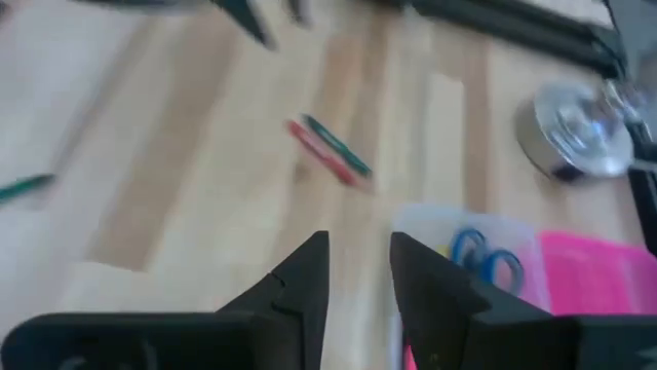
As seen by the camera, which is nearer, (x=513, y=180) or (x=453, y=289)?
(x=453, y=289)

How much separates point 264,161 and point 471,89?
277 mm

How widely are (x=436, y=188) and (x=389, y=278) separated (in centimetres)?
10.9

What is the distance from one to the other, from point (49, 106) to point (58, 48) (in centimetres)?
6.5

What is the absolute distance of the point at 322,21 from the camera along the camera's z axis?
40.3 cm

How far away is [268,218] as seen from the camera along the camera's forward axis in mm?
289

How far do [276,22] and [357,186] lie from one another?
22.0 centimetres

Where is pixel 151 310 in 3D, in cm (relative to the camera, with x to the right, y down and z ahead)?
(-12.9, 9.0, 24.1)

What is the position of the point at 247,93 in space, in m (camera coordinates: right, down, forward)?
(-0.082, -0.095, 0.336)

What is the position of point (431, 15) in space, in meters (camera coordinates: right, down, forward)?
(0.141, -0.235, 0.454)

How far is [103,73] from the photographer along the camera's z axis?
30.8 centimetres

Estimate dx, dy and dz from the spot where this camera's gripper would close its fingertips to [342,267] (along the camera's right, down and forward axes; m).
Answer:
(0.001, 0.050, 0.176)

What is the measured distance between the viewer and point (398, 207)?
0.322 m

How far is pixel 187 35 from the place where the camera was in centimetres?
34.8

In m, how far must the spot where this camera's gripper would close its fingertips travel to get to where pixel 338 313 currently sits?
0.181

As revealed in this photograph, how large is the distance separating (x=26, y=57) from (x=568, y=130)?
0.547m

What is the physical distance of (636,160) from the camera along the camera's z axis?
0.400 meters

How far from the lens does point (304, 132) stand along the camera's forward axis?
332mm

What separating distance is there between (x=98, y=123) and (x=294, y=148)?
0.172m

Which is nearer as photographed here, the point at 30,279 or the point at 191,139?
the point at 30,279

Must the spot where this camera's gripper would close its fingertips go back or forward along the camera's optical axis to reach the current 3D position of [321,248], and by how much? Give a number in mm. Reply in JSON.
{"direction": "back", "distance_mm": 18}

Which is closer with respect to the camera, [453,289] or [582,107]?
[453,289]

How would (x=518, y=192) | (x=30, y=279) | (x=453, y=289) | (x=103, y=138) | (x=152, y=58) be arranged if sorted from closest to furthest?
(x=453, y=289) → (x=30, y=279) → (x=103, y=138) → (x=152, y=58) → (x=518, y=192)

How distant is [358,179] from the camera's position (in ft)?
1.065

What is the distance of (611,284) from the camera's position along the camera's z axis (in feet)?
1.093

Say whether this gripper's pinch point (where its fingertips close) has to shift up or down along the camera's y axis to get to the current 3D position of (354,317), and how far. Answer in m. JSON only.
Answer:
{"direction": "down", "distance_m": 0.087}

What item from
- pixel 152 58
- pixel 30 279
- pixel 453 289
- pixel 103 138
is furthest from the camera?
pixel 152 58
